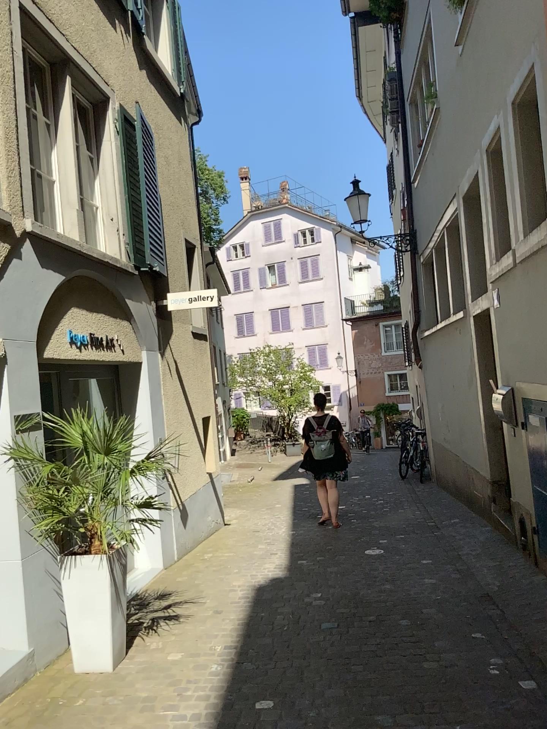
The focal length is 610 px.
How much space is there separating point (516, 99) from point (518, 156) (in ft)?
1.32

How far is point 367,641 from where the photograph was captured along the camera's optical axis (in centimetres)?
375

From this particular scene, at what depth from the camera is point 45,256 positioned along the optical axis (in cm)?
428

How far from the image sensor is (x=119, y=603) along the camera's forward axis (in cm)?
377

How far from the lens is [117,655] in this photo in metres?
3.68

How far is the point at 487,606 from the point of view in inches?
164

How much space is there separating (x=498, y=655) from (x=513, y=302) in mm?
2517

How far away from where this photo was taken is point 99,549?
12.3 ft

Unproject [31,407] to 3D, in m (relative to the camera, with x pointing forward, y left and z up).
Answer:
(3.93, 1.58, -0.29)

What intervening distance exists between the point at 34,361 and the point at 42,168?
1463 millimetres

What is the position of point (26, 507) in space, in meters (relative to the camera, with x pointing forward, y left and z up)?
(3.78, 1.55, -0.90)

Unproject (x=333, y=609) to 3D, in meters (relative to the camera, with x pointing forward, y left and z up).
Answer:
(4.36, -0.42, -1.77)

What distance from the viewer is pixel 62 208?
183 inches

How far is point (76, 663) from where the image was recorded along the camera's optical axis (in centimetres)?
370

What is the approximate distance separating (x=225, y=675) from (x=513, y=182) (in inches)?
151

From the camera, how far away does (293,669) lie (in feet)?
11.2
